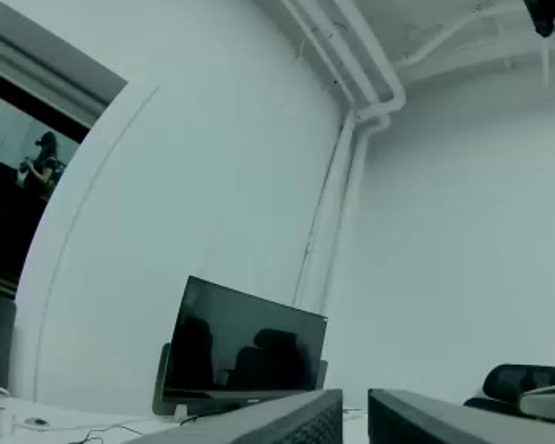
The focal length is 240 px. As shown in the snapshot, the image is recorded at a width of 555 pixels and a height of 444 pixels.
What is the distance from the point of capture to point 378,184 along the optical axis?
1.628 m

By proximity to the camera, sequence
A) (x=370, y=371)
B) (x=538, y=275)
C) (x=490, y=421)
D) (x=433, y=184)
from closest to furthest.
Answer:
(x=490, y=421) → (x=538, y=275) → (x=370, y=371) → (x=433, y=184)

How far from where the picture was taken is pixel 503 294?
2.454ft

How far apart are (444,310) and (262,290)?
916mm

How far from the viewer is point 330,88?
1712 millimetres

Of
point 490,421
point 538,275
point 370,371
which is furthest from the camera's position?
point 370,371

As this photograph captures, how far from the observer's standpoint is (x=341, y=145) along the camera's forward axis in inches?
63.41

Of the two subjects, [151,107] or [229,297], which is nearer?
[229,297]

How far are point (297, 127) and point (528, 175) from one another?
138.5cm

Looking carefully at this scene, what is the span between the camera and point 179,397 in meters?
0.594

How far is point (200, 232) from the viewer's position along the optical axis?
988 millimetres

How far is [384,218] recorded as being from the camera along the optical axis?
1.456 metres

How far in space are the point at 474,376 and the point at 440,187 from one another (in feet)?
3.639

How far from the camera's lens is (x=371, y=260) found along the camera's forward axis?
137.1 cm

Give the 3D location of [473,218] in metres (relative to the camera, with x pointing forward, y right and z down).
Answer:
(1.027, 1.044, -0.066)

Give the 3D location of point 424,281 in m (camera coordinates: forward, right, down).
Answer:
(1.074, 0.766, 0.301)

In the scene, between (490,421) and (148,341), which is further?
(148,341)

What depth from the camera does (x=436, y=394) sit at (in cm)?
76.1

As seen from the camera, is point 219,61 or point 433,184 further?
point 433,184

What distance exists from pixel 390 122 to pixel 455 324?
1.701 m

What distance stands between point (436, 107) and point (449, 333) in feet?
5.699

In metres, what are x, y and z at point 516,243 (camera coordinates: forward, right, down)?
(0.799, 1.149, 0.053)

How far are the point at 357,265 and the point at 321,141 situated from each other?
0.843m
